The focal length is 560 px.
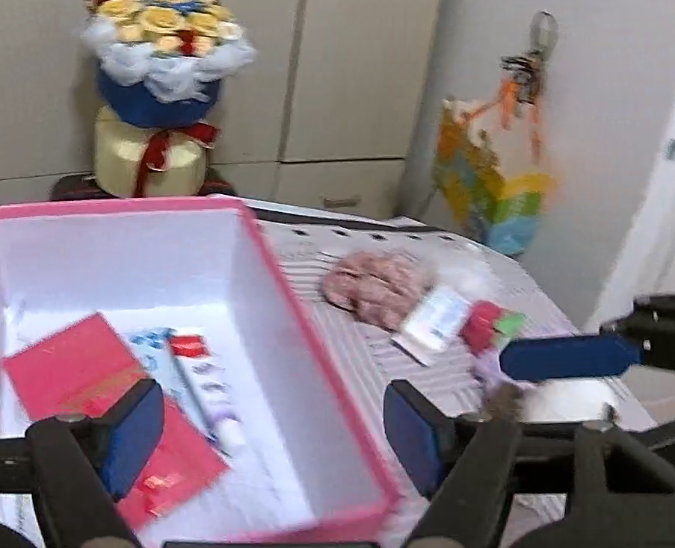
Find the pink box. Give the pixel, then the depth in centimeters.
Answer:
[300,316], 34.4 centimeters

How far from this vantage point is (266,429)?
389 mm

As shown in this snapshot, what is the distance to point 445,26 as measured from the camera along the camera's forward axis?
1.214 metres

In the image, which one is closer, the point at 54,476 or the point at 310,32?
the point at 54,476

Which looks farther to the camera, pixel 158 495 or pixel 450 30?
pixel 450 30

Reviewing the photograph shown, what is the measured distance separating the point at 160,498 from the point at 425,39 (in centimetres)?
117.5

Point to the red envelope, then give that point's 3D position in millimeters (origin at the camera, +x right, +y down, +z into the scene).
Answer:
(84, 368), at (-179, 69, 365)

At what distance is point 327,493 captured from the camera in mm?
313

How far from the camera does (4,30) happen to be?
78.3 cm

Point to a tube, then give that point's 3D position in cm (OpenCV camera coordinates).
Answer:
(207, 398), at (-9.1, 8.9, 38.1)

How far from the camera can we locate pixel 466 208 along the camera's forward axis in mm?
1047

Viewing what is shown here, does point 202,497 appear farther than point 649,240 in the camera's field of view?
No

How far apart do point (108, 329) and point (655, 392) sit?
4.037ft

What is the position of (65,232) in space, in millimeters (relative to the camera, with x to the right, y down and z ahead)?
(-209, -32, 394)

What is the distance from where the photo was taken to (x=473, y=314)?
0.532 metres

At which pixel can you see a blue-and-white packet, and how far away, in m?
[151,340], 0.401 m

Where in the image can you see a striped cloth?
(353,368)

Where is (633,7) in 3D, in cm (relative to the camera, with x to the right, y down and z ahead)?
(49.7, -42.3, 74.0)

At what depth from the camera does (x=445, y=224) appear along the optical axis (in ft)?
4.139

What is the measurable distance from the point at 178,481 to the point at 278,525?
69mm

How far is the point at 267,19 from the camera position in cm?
101.6

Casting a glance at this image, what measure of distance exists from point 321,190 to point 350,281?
2.637ft
